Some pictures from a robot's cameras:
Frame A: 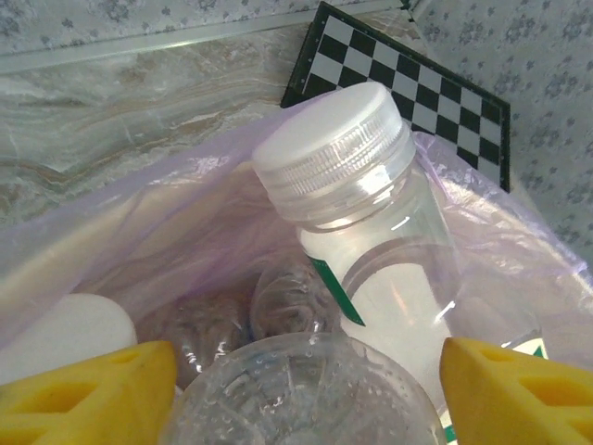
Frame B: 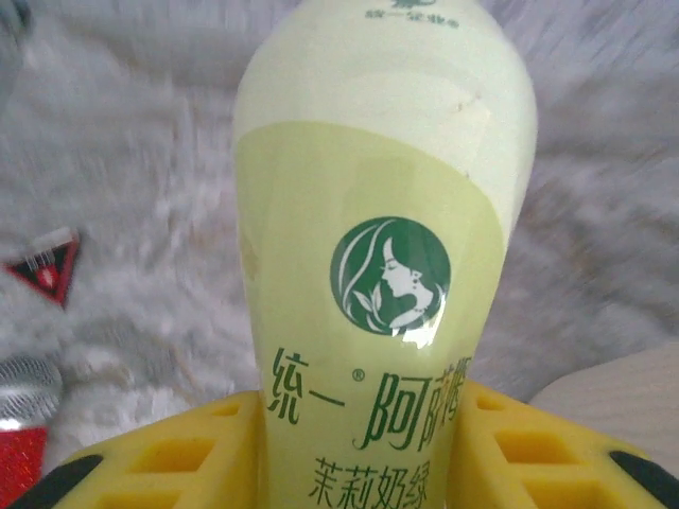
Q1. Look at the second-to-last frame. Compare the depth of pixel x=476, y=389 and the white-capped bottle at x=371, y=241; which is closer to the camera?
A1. pixel x=476, y=389

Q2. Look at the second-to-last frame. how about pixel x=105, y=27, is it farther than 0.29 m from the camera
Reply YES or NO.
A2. YES

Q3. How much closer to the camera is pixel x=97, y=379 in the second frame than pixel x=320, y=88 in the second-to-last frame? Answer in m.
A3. 0.165 m

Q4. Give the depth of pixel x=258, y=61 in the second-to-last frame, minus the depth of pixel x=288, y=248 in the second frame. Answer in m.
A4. 0.447 m

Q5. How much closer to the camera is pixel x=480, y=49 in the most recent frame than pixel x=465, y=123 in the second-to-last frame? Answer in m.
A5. 0.490 m

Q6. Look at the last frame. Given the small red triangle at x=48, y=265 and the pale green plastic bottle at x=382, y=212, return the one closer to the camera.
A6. the pale green plastic bottle

